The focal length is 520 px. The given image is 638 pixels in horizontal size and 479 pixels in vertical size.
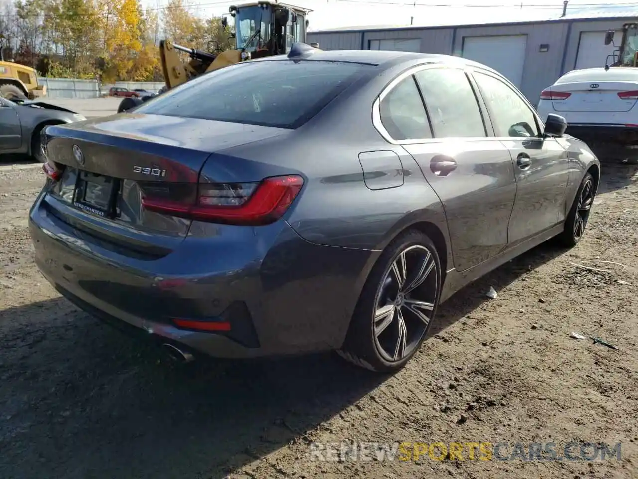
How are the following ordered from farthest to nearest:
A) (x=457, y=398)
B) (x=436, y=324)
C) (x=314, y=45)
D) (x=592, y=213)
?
(x=314, y=45) > (x=592, y=213) > (x=436, y=324) > (x=457, y=398)

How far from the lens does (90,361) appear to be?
276 centimetres

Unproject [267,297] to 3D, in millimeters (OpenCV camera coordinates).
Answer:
(-201, 224, 2033)

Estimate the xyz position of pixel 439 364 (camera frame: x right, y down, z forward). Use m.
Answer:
(0.67, 0.70, 2.92)

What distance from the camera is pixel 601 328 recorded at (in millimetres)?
3424

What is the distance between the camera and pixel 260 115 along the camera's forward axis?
99.6 inches

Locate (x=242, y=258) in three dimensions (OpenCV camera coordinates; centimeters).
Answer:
(-29, 7, 197)

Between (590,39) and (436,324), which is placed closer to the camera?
(436,324)

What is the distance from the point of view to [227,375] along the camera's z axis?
2.69m

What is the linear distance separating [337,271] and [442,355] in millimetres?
1149

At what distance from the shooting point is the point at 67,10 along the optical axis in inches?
1870

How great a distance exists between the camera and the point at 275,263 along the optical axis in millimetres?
2018

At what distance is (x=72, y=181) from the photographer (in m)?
2.51

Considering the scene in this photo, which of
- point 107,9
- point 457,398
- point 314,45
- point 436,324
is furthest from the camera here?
point 107,9

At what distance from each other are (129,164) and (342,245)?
3.07ft

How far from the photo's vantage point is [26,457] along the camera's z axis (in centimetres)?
209

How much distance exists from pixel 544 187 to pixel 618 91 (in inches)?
227

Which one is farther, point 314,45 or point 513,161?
point 314,45

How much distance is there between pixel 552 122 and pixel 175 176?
3.15 metres

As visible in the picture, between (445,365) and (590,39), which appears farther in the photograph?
(590,39)

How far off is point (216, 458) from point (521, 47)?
93.9 ft

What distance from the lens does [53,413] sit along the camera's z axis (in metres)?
2.35

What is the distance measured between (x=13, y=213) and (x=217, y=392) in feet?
13.6
